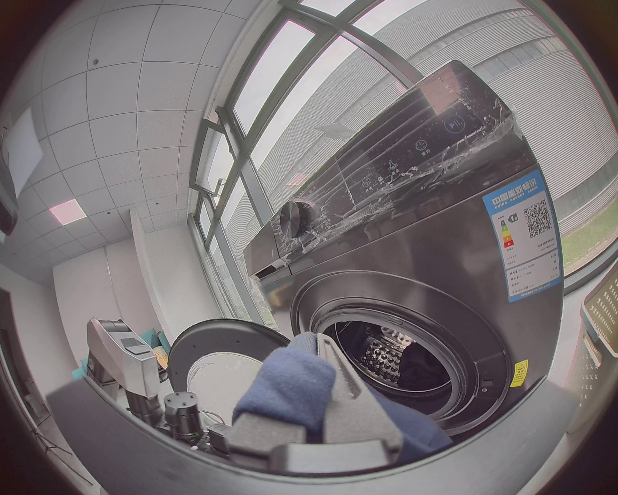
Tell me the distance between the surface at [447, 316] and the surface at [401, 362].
34.3 cm or so.

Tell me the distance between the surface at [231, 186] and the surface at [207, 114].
103.2 cm or so.

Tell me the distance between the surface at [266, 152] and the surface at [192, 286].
306.1 cm or so.

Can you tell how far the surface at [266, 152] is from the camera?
Depth: 144.3 cm.

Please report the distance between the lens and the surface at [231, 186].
Somewhere near 195.8 cm.

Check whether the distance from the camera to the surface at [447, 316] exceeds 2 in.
Yep

